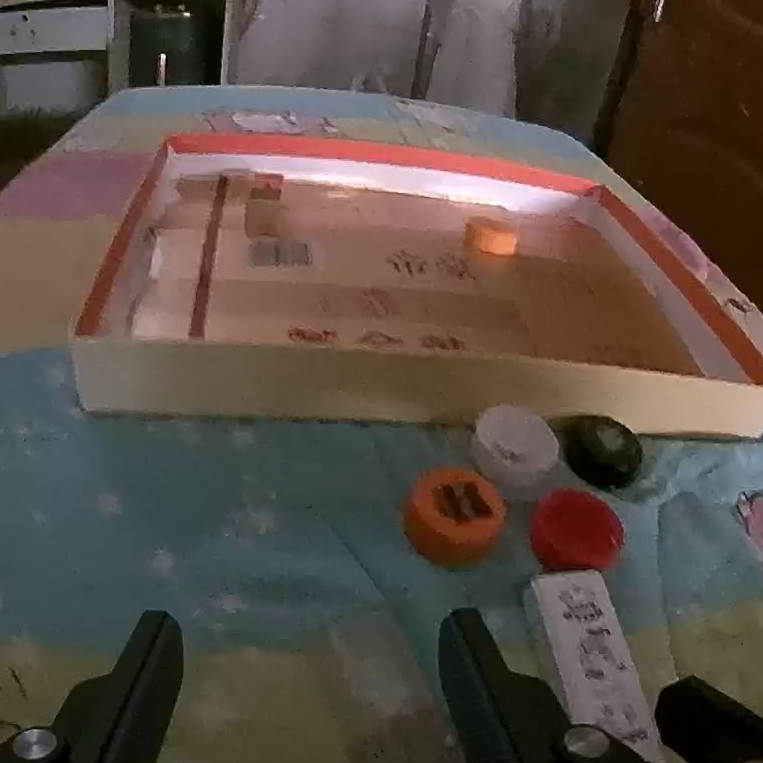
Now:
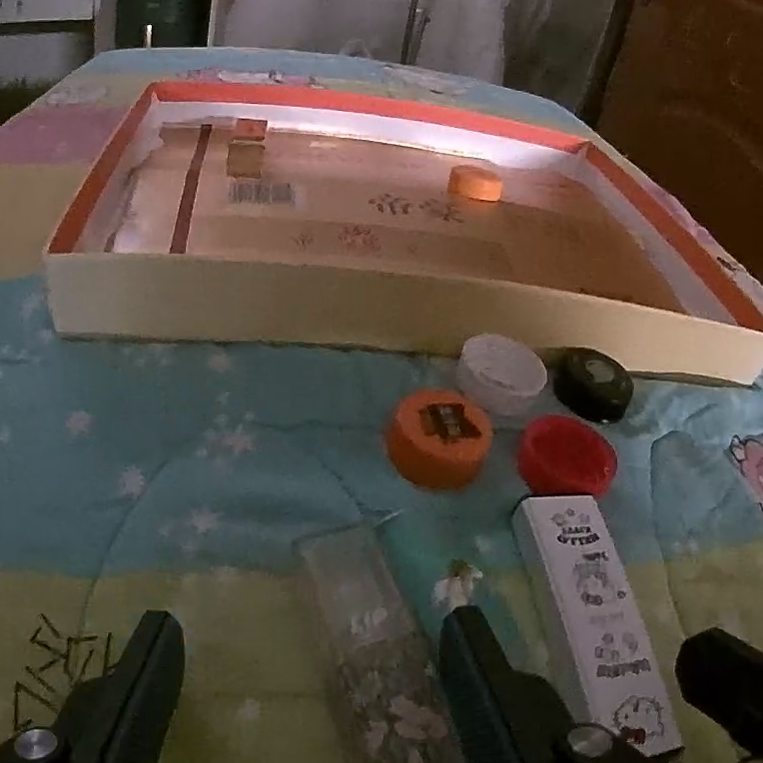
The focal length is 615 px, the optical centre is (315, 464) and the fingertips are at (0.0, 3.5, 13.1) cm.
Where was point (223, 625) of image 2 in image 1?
[252, 702]
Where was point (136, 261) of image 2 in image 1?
[160, 345]
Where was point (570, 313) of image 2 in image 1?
[582, 380]
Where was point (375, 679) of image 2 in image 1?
[399, 750]
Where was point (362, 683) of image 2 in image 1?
[387, 753]
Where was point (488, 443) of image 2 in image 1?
[501, 519]
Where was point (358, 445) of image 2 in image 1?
[376, 524]
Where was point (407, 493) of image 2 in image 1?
[424, 571]
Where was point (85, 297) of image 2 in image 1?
[110, 375]
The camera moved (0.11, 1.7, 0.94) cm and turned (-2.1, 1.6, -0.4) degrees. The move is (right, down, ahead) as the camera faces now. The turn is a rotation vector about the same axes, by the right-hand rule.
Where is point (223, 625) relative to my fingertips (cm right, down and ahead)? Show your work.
Match in image 1: (252, 702)
Lens distortion: too large to triangulate
Estimated depth ≈ 13.8 cm
Right of the camera = (x - centre x) × depth / focal length = (223 - 315) × 13.8 / 615 = -2.1 cm
Down from the camera = (y - centre y) × depth / focal length = (625 - 464) × 13.8 / 615 = 3.6 cm
From the fingertips = (right, down, depth) - fingertips = (-2.1, 3.6, 13.8) - (0.0, 3.5, 13.1) = (-2.1, 0.1, 0.7) cm
Between the fingers? maybe
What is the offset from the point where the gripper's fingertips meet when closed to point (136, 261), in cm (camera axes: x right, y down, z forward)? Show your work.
Match in image 1: (160, 345)
Lens distortion: too large to triangulate
Estimated depth ≈ 17.5 cm
Right of the camera ≈ -5.5 cm
Down from the camera ≈ -6.2 cm
From the fingertips = (right, down, depth) - fingertips = (-5.5, -6.2, 17.5) - (0.0, 3.5, 13.1) = (-5.5, -9.7, 4.4) cm
Between the fingers? no
